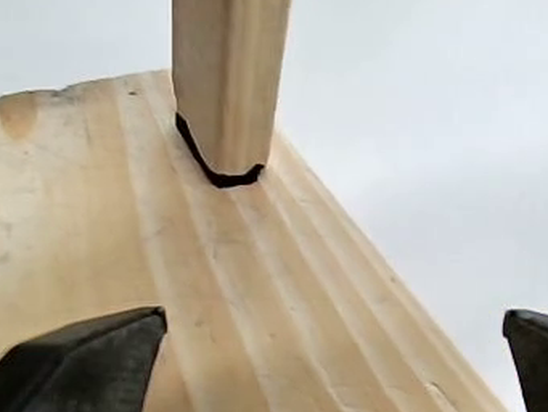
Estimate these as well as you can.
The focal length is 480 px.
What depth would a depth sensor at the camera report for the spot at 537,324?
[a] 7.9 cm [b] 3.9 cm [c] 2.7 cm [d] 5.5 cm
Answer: [a]
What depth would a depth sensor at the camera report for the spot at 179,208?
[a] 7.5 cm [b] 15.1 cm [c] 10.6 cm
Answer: [b]
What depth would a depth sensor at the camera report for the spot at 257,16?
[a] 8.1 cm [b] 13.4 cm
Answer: [b]
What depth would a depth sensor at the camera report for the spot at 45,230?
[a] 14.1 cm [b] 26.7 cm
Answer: [a]
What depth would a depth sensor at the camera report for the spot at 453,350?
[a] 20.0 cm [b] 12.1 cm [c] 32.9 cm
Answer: [b]
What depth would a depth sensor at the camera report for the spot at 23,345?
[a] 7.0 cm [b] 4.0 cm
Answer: [a]
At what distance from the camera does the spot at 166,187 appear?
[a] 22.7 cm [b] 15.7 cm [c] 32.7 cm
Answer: [b]
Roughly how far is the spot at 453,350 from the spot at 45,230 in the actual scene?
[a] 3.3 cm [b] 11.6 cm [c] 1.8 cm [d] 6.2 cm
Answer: [b]
